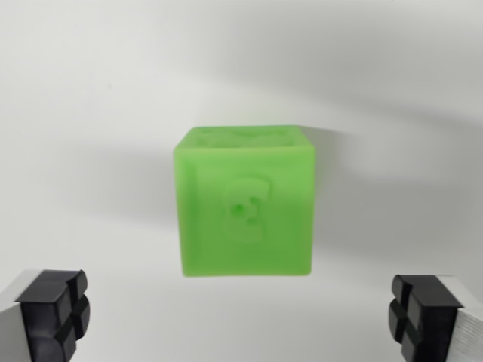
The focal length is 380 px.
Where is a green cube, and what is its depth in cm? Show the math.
Location: (245, 177)
Edges: (178, 201), (313, 200)
Apparent span = sqrt((313 - 178)^2 + (201 - 200)^2) = 135 px
True span: about 5.2 cm
Distance = focal length * true span / apparent span = 380 * 5.2 / 135 = 14.6 cm
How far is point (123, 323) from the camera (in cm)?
22.5
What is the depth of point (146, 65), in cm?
18.4
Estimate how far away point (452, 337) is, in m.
0.091
